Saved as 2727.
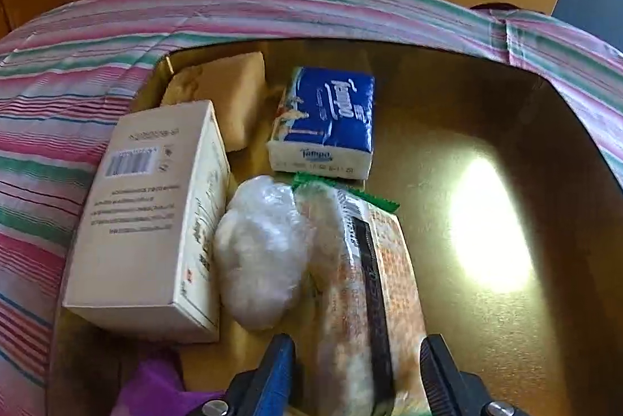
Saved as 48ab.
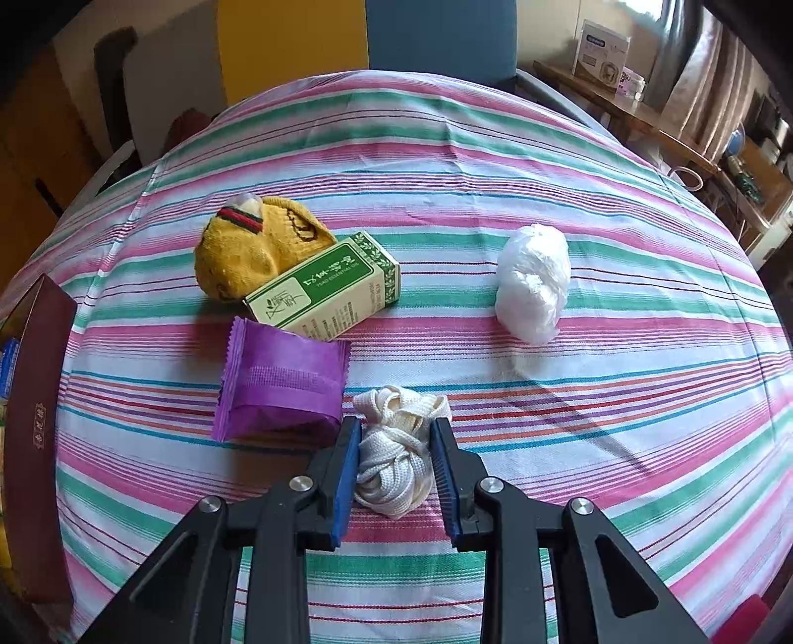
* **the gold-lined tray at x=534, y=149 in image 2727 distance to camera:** 238mm
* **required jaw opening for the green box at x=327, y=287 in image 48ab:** 41mm
